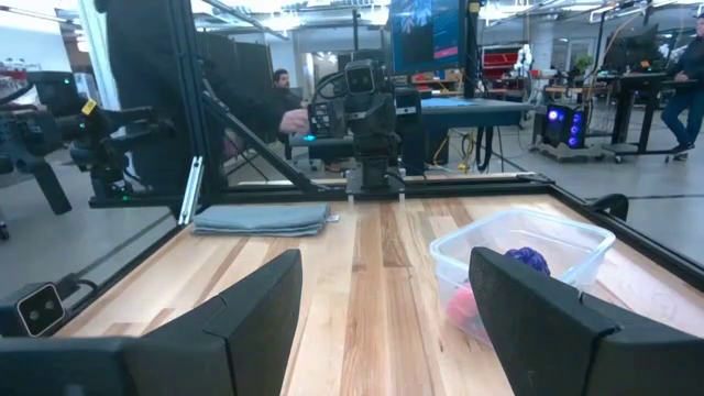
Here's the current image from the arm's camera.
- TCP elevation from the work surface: 205 mm.
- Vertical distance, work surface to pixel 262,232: 0 mm.
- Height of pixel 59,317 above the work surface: 18 mm.
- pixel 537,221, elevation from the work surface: 72 mm.
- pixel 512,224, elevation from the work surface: 70 mm.
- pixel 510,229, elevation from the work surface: 64 mm.
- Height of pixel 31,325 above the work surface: 31 mm.
